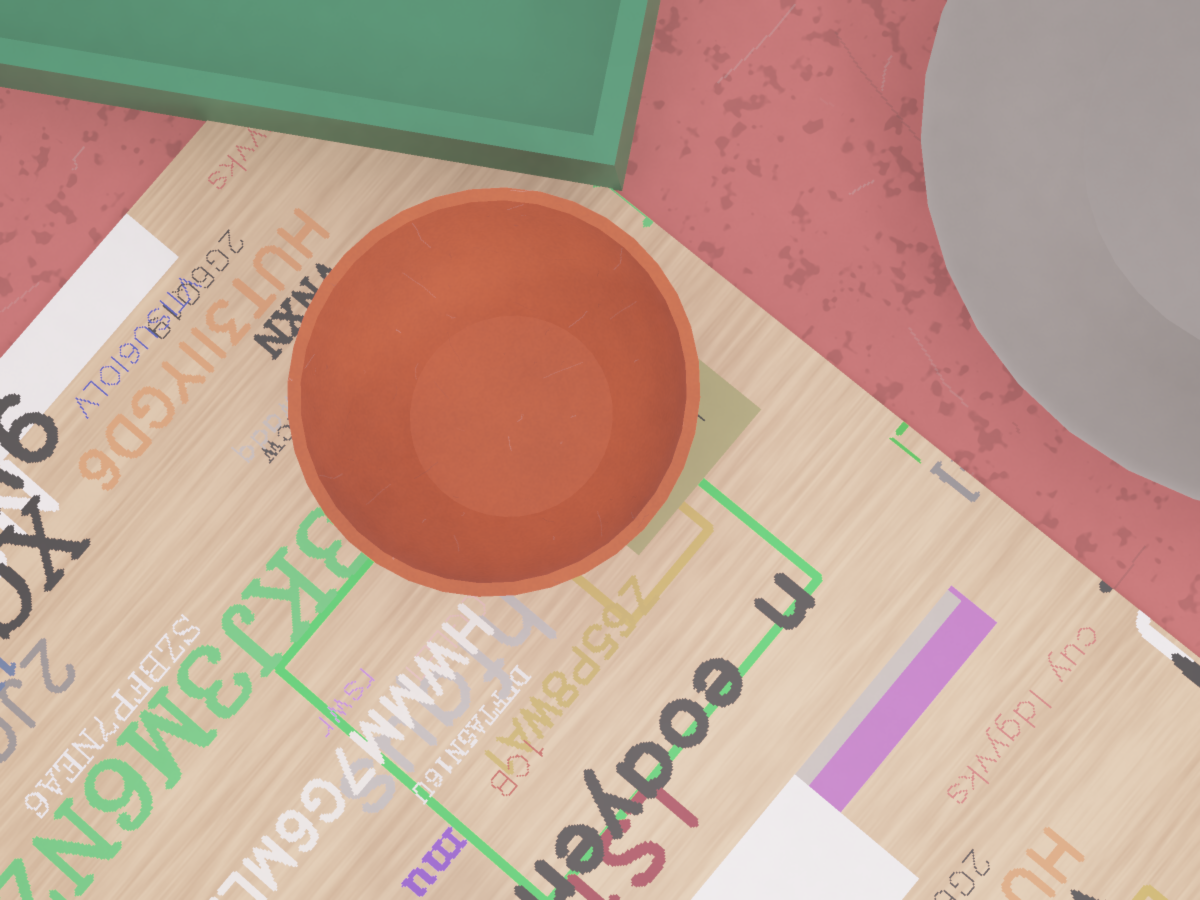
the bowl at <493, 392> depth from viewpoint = 575 millimeters
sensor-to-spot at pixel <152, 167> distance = 597 millimeters
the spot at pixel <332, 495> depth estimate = 543 millimeters
